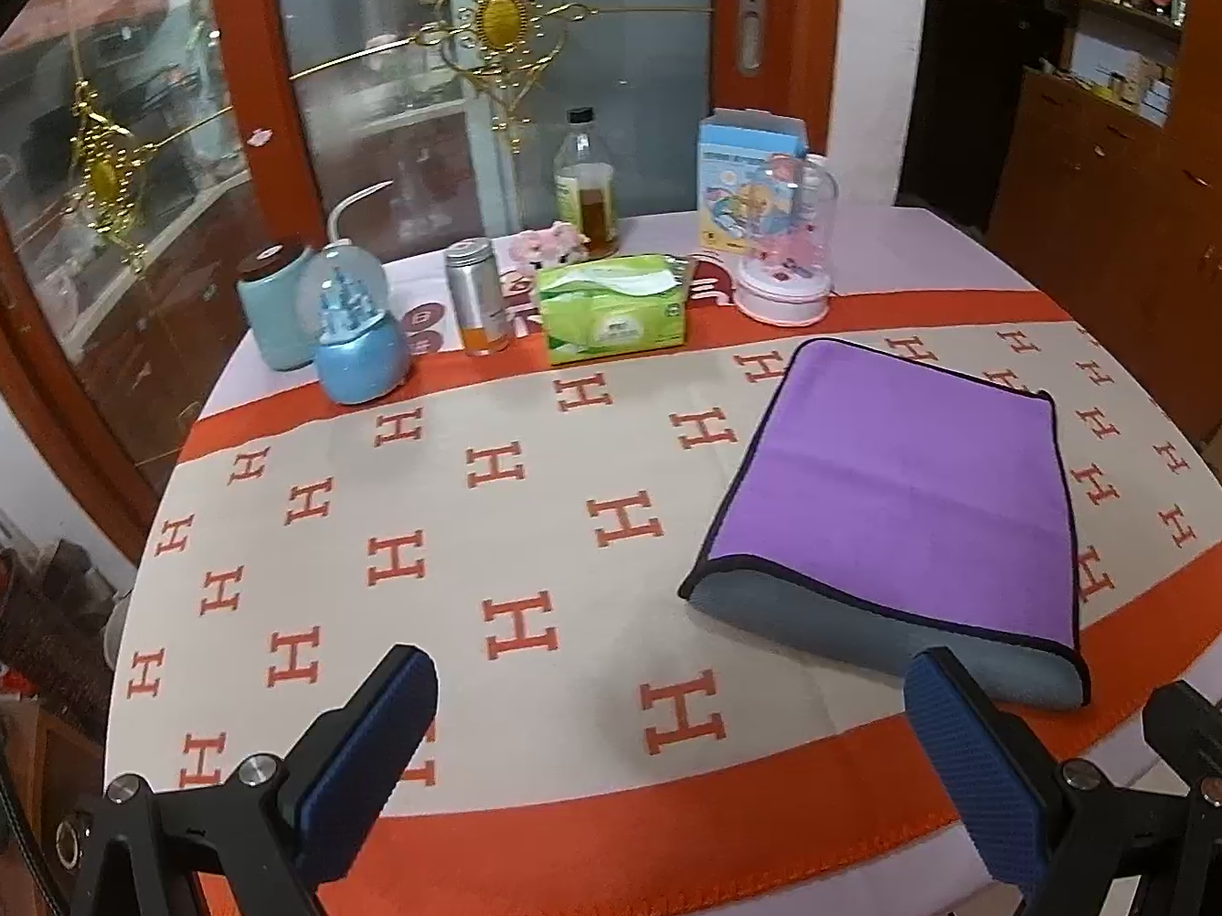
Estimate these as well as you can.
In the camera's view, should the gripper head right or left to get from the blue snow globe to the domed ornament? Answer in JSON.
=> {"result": "right"}
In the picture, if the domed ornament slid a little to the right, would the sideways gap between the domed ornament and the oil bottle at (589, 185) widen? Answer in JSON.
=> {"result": "yes"}
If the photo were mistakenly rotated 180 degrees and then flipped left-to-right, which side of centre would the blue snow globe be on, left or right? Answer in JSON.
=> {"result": "left"}
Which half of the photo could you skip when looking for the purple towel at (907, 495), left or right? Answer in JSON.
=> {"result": "left"}
